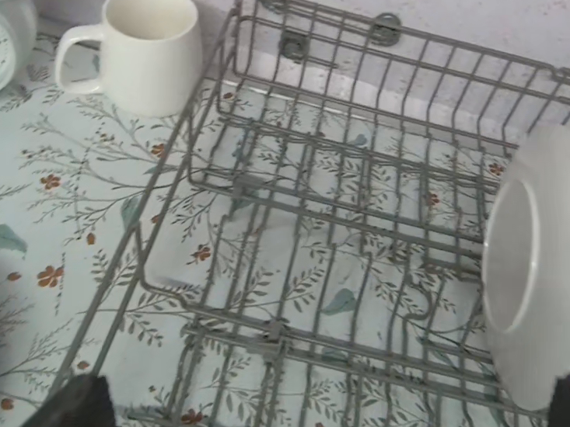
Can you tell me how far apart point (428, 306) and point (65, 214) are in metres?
0.303

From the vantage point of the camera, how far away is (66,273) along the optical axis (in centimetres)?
41.7

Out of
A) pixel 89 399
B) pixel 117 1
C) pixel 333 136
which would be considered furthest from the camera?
pixel 333 136

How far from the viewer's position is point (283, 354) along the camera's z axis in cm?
39.9

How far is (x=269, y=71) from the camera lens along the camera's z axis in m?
0.564

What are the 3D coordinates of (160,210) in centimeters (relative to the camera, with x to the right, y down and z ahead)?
(-10.2, -0.6, 45.6)

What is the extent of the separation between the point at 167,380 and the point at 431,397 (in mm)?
190

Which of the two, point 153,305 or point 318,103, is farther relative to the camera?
point 318,103

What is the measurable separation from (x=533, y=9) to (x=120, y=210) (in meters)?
0.422

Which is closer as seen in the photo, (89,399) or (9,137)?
(89,399)

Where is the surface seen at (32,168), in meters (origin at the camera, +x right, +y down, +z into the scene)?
(-0.210, -0.040, 0.460)

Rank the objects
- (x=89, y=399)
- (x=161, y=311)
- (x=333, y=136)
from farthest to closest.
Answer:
(x=333, y=136) → (x=161, y=311) → (x=89, y=399)

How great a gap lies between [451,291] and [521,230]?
0.413 feet

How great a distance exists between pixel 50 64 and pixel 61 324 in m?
0.255

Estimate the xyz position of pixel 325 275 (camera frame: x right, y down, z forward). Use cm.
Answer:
(3.5, 4.4, 44.6)

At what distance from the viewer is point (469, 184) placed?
520 mm

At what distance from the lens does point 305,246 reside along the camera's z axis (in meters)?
0.458

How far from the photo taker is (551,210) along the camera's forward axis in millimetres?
308

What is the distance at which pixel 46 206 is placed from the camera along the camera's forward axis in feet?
1.452

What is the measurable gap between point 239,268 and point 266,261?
0.022 metres

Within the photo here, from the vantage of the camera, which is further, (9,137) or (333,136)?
(333,136)

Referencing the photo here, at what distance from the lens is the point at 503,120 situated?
0.566 metres

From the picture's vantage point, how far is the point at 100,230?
1.444ft
